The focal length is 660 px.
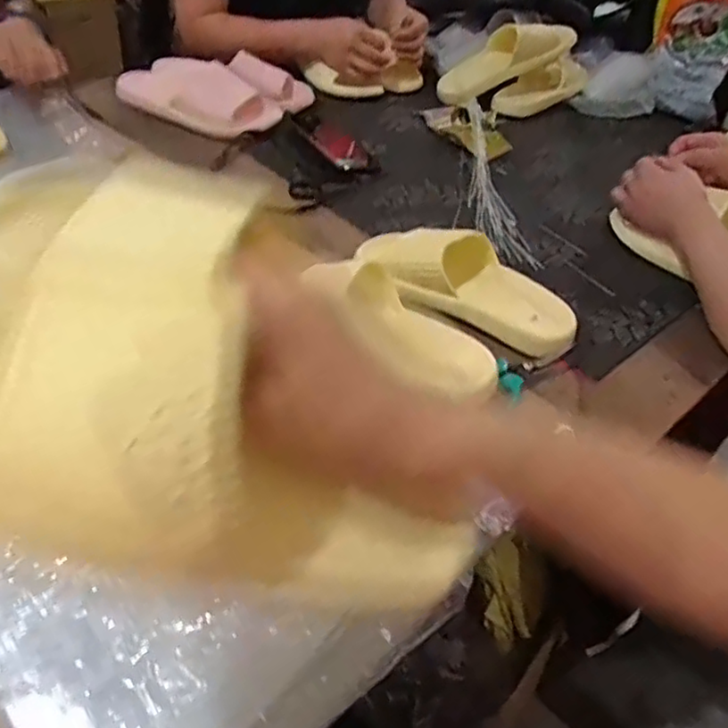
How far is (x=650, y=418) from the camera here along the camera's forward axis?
2.113ft

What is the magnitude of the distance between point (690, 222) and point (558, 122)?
50.7cm

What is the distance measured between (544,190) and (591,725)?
875 mm

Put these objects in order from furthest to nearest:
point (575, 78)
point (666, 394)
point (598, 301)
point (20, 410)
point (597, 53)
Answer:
point (597, 53) > point (575, 78) > point (598, 301) > point (666, 394) > point (20, 410)

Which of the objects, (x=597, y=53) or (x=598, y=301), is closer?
(x=598, y=301)

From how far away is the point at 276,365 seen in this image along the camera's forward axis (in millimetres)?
260

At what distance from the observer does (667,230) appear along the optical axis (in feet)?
2.579

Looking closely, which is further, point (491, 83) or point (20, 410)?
point (491, 83)

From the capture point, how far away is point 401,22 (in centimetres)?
119.5

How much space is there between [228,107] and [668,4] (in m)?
0.854

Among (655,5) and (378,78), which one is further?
(655,5)

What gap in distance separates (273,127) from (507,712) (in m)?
0.980

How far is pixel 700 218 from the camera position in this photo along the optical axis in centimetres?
75.5

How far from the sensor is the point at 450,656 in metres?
0.962

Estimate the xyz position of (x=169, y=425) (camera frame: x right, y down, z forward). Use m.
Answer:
(-0.063, 0.020, 0.216)

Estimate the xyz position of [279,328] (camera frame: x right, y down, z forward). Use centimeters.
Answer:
(-3.3, -1.4, 26.1)

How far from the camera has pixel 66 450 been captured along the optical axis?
0.207m

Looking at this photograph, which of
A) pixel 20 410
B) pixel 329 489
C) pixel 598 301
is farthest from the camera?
pixel 598 301

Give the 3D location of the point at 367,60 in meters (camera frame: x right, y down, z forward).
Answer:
(0.005, -0.519, 1.132)

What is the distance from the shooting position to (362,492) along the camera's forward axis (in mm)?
287

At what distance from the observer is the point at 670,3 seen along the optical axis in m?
1.231

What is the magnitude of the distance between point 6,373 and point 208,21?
1.089 metres

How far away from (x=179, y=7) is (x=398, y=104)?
16.61 inches
